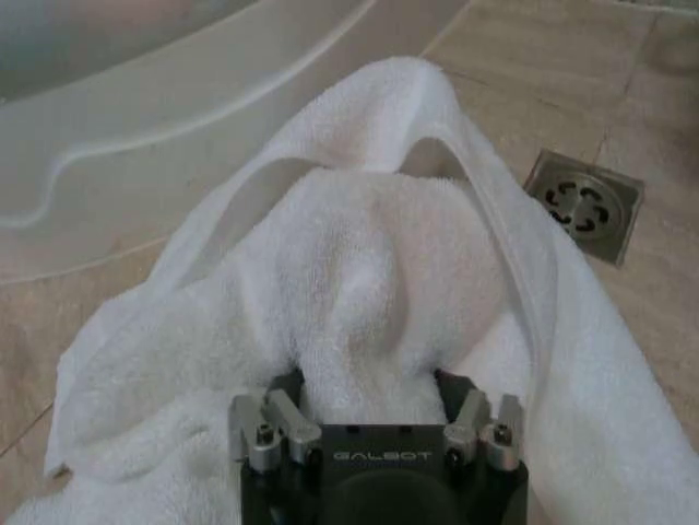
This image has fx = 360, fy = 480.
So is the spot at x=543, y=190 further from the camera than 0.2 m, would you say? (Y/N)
Y
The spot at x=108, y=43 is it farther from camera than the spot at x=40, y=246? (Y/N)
N
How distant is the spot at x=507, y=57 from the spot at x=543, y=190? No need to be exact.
0.25 m
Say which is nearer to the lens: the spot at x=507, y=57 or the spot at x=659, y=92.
the spot at x=659, y=92
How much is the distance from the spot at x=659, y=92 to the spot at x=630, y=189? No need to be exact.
0.16 m
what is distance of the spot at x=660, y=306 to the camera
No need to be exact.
0.30 m
